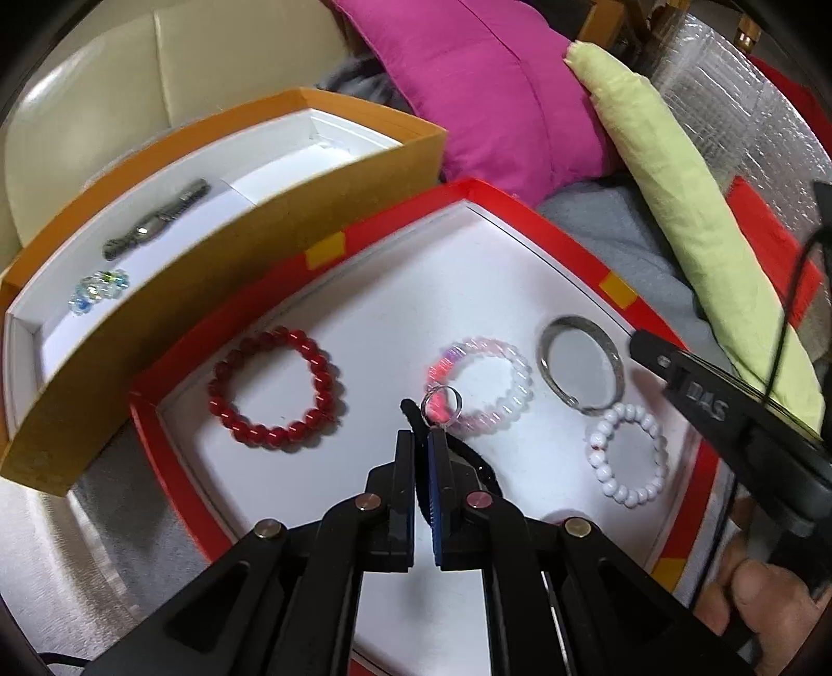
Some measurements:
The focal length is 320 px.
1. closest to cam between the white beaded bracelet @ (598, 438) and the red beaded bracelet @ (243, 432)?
red beaded bracelet
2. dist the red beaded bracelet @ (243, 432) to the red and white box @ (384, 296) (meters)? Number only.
0.104
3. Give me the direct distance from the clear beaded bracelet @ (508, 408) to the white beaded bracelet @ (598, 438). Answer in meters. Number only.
0.055
